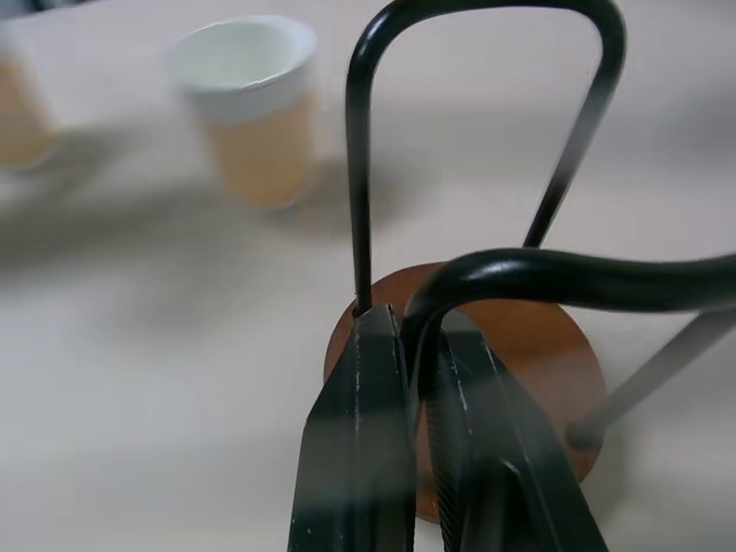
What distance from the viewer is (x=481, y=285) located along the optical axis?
6.3 centimetres

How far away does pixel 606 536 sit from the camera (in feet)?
0.52

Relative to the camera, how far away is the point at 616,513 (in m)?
0.16

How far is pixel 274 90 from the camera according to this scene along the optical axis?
21.9cm

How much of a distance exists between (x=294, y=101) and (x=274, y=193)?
56 mm

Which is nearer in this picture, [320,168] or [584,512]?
[584,512]

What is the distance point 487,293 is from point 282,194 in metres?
0.22

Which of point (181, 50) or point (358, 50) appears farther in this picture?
point (181, 50)

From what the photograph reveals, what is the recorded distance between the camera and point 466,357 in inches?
2.84

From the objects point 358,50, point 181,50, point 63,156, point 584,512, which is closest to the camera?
point 584,512

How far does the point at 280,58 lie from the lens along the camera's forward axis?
9.93 inches

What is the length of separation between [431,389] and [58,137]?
0.38 meters

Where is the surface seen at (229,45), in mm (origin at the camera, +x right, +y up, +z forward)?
(-75, 131, 255)

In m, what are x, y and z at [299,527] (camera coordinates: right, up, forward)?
(-0.008, -0.031, 0.056)

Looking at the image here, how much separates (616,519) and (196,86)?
0.821ft

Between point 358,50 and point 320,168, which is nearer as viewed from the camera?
point 358,50

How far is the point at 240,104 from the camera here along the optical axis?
0.22 metres

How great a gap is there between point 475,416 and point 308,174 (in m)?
0.24

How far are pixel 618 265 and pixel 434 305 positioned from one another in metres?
0.03

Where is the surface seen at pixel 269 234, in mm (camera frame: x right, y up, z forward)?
(-54, 24, 265)

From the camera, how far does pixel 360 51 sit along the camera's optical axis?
8.3cm

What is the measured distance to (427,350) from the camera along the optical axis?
78mm

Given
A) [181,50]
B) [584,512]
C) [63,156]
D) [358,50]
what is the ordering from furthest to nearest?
[63,156], [181,50], [358,50], [584,512]
